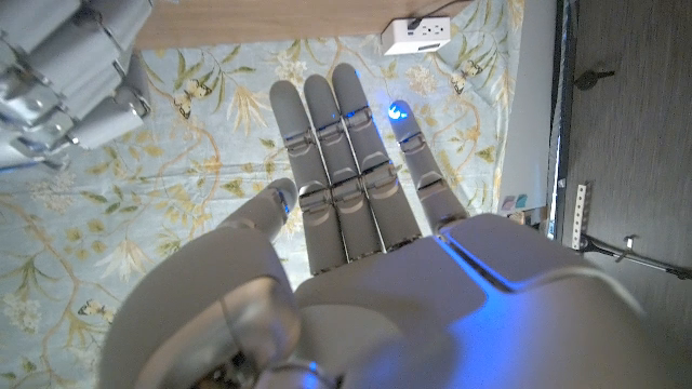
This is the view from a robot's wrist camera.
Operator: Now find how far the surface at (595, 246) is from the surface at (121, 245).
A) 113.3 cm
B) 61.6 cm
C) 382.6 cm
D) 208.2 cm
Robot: D)
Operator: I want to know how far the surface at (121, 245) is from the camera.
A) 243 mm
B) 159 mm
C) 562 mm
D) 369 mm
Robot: C)
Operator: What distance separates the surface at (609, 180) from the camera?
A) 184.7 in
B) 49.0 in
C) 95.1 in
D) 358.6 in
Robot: B)
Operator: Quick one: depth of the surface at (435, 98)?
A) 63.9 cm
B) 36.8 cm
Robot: A)
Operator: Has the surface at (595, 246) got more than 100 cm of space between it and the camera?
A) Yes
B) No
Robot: A)
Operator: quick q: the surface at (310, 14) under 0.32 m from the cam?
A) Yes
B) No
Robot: B)
